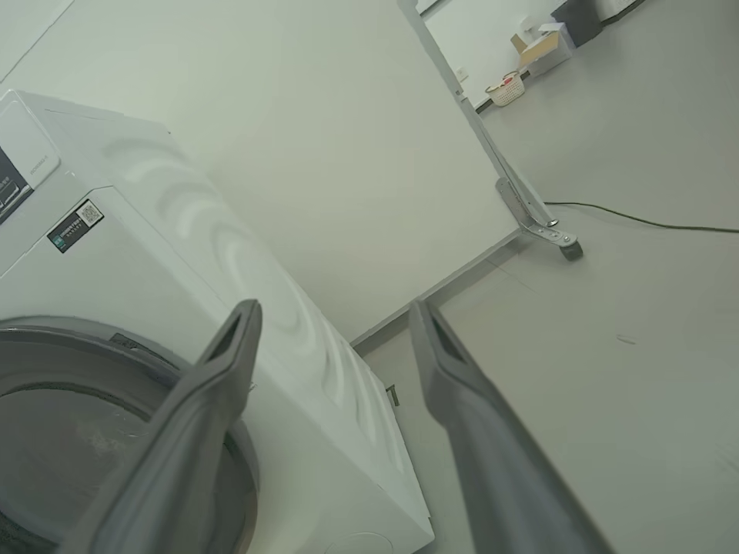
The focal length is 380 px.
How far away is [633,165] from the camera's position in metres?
1.144

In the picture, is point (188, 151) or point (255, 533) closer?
point (255, 533)

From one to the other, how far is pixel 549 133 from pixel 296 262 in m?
1.421

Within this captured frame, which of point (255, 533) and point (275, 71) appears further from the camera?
point (275, 71)

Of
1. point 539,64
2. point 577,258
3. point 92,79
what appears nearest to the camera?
point 92,79

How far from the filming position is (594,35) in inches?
104.00

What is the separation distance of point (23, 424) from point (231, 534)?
0.310 metres

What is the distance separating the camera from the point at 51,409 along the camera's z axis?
16.49 inches

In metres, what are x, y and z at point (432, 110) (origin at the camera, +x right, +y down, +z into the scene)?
(0.140, -0.381, 0.919)

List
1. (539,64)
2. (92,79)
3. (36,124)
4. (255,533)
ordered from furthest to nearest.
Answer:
1. (539,64)
2. (92,79)
3. (255,533)
4. (36,124)

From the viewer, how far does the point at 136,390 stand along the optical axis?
1.290ft

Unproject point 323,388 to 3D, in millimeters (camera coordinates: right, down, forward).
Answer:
(-70, 170, 560)

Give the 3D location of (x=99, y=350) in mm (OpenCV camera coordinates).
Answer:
(-287, 77, 364)

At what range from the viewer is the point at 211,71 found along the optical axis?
82.5 cm

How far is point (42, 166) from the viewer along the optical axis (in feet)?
1.078

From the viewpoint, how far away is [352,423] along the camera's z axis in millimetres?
574

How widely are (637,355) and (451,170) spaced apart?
1.828ft

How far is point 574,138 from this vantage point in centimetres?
157.8

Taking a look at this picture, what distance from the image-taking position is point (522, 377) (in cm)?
75.9

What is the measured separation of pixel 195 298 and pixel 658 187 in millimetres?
1082

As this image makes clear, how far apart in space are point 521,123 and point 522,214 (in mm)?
1425

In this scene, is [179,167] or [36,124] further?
[179,167]

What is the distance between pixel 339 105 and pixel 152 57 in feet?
1.373
